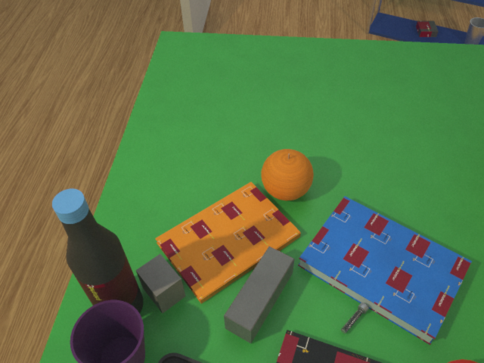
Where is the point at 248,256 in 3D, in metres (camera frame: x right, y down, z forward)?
(0.009, 0.105, 0.659)

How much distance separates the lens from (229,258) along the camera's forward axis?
65.8cm

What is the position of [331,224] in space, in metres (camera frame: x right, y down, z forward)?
(0.129, 0.062, 0.681)

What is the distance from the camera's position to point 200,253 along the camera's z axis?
0.66m

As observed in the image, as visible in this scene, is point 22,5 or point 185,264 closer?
point 185,264

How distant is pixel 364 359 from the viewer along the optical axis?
565mm

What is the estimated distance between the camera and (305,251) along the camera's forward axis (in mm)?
653

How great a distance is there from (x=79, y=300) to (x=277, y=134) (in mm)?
416

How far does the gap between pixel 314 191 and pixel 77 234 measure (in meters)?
0.39

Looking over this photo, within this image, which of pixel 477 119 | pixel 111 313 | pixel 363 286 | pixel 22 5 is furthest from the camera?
pixel 22 5

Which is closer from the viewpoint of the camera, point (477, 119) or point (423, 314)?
point (423, 314)

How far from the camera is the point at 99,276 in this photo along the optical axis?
510 millimetres

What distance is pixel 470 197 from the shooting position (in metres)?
0.73

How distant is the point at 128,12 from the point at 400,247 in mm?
1968

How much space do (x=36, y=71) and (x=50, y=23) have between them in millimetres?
354

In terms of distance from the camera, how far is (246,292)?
59.2cm

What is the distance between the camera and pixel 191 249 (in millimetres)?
668
